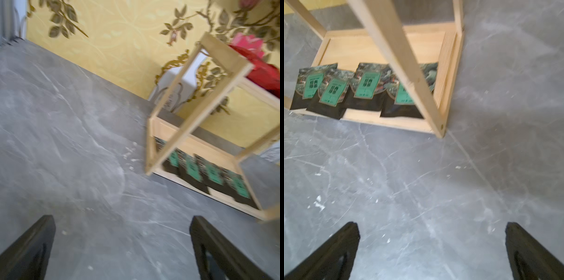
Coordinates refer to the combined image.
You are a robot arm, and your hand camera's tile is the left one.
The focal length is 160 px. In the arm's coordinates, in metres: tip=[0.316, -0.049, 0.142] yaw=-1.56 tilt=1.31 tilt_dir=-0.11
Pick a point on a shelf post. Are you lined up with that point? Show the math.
Shelf post: pixel (189, 123)
Spot straight below the gripper: (72, 267)
Gap right in the picture ≈ 0.119 m
Gap up in the picture ≈ 0.152 m
Picture right, in the arm's axes = (cos(yaw), sin(yaw)) = (cos(-1.56), sin(-1.56)) = (0.011, -1.000)
Picture up, in the arm's axes = (-sin(yaw), cos(yaw)) = (1.000, 0.011)
Move = gap right · picture right + gap up · picture up = 0.119 · (0.011, -1.000) + 0.152 · (1.000, 0.011) = (0.153, -0.117) m
Target = tip + move = (0.316, -0.049) + (0.153, -0.117) = (0.469, -0.166) m
Distance to move = √(0.153² + (-0.117)²) = 0.193 m
Lined up (within 0.02 m)? 0.193 ≥ 0.02, so no
